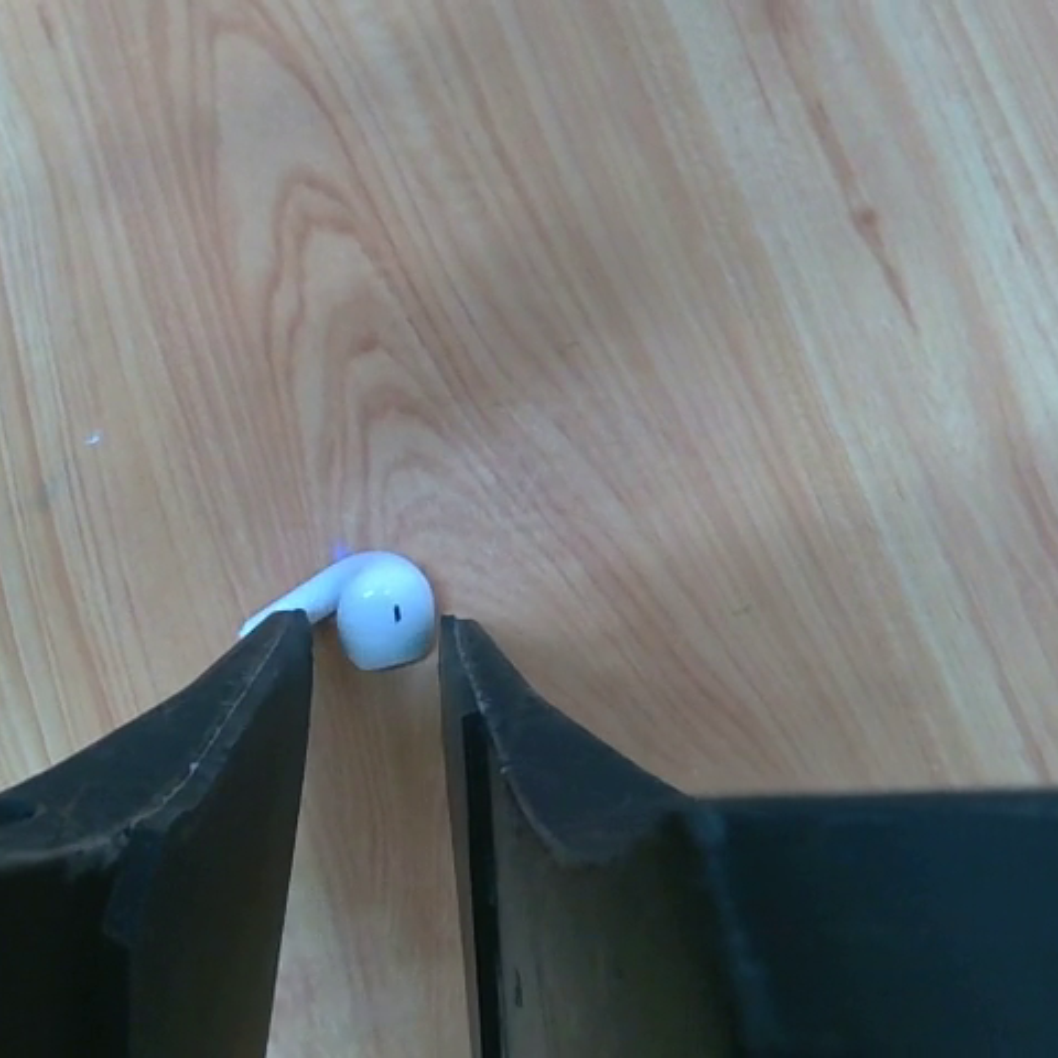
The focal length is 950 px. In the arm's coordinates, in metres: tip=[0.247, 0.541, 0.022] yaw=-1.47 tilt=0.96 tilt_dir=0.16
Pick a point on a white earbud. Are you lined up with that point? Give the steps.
White earbud: pixel (369, 589)
Spot straight below the gripper: (378, 637)
Gap right in the picture ≈ -0.001 m
Gap up in the picture ≈ 0.008 m
Picture right, in the arm's axes = (cos(yaw), sin(yaw)) = (cos(-1.47), sin(-1.47)) = (0.101, -0.995)
Picture up, in the arm's axes = (-sin(yaw), cos(yaw)) = (0.995, 0.101)
Move = gap right × picture right + gap up × picture up = -0.001 × (0.101, -0.995) + 0.008 × (0.995, 0.101) = (0.008, 0.002) m
Goal = tip + move = (0.247, 0.541) + (0.008, 0.002) = (0.255, 0.543) m
Distance to move = √(0.008² + 0.002²) = 0.008 m
Lined up (within 0.02 m)? 0.008 < 0.02, so yes
